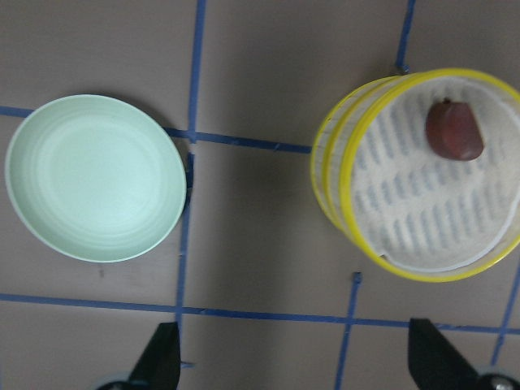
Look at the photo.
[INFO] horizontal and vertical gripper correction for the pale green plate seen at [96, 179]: 21.7 centimeters left; 4.4 centimeters up
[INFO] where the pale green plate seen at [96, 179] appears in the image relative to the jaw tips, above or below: above
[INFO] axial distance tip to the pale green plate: 30.4 centimeters
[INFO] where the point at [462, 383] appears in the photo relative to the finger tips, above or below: below
